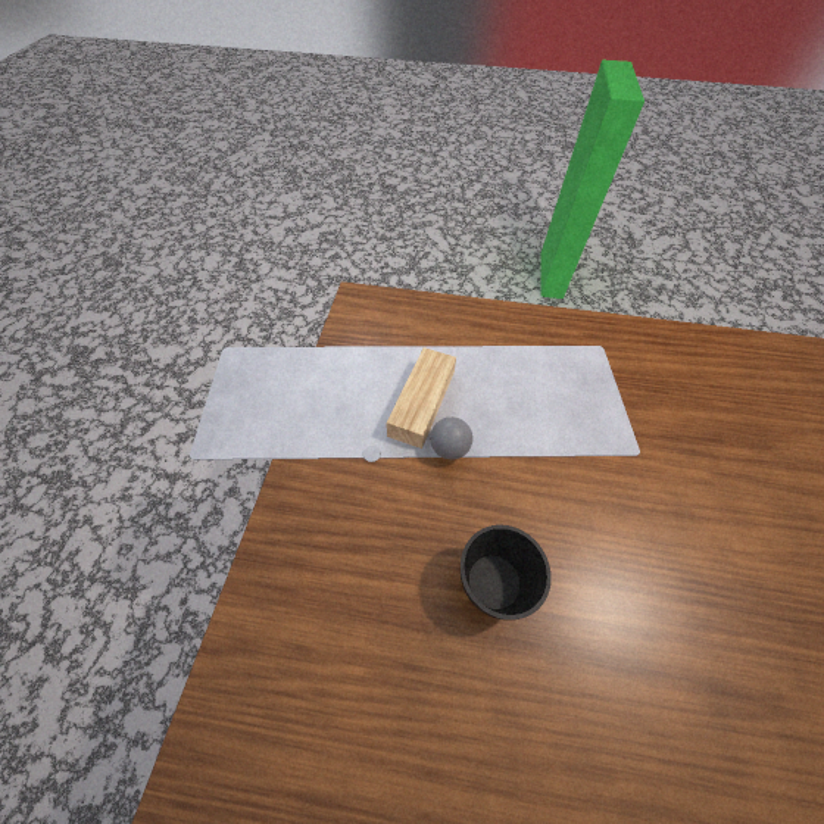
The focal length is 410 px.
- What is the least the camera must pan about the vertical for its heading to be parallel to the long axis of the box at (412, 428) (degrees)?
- 20 degrees.
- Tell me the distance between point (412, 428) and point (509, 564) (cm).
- 20.2 cm.
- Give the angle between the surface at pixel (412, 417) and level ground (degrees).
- 0 degrees.
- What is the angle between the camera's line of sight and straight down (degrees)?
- 33 degrees.
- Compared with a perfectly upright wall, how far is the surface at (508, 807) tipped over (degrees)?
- 90 degrees.
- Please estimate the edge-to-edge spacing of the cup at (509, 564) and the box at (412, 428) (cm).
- 14.6 cm.
